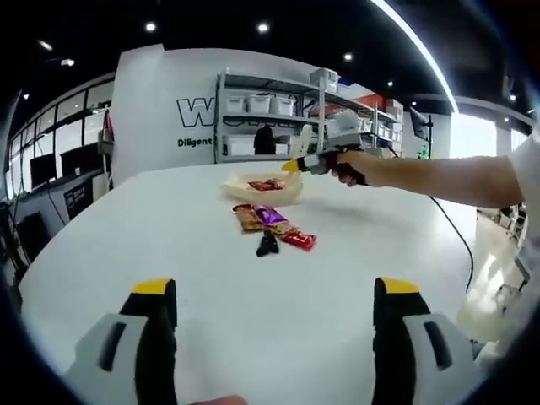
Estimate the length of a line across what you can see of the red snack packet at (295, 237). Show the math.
Physical size: about 4.3 cm
Edge pixels: (285, 234), (314, 243)
Size in the image = sqrt((314 - 285)^2 + (243 - 234)^2) = 30 px
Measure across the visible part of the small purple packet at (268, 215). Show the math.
Physical size: about 4.0 cm
Edge pixels: (256, 215), (280, 215)
Size in the image = 280 - 256 = 24 px
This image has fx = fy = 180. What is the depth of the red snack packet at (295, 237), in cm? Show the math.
Distance = focal length * physical size / size in the image = 180 * 4.3 / 30 = 25.8 cm
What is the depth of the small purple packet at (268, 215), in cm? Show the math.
Distance = focal length * physical size / size in the image = 180 * 4.0 / 24 = 30.0 cm
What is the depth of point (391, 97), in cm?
341.0
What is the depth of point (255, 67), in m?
2.28
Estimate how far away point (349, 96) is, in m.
3.08
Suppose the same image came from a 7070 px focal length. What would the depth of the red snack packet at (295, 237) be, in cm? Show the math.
Distance = focal length * physical size / size in the image = 7070 * 4.3 / 30 = 1013.4 cm
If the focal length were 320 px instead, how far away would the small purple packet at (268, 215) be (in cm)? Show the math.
Distance = focal length * physical size / size in the image = 320 * 4.0 / 24 = 53.3 cm
